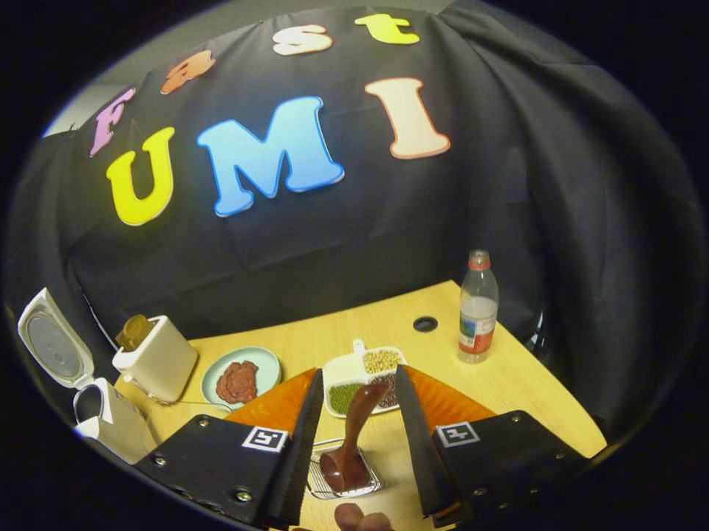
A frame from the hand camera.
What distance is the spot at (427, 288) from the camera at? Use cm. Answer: 60.2cm.
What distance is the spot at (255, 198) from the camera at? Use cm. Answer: 49.6cm.
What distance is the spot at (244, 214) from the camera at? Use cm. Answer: 50.4cm.
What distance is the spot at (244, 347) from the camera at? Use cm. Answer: 48.5cm.
